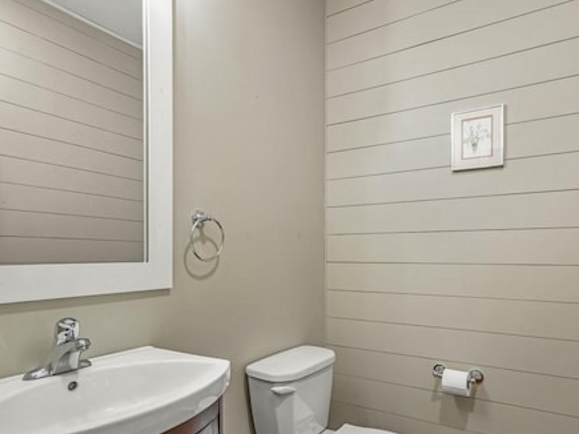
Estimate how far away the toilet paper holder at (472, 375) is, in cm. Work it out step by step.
Endpoints: (432, 370), (484, 377)
Physical size ~ 22.4 cm
Apparent size = sqrt((484 - 432)**2 + (377 - 370)**2) = 52 px
Focal length ~ 410 px
Distance from the camera = focal length * physical size / apparent size = 410 * 22.4 / 52 = 176.6 cm
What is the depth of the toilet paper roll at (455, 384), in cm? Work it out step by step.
Endpoints: (440, 384), (471, 384)
Physical size ~ 13.2 cm
Apparent size = 471 - 440 = 31 px
Distance from the camera = focal length * physical size / apparent size = 410 * 13.2 / 31 = 174.6 cm
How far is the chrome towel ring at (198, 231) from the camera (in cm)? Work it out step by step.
Endpoints: (203, 211), (203, 262)
Physical size ~ 18.3 cm
Apparent size = 262 - 211 = 51 px
Distance from the camera = focal length * physical size / apparent size = 410 * 18.3 / 51 = 147.1 cm
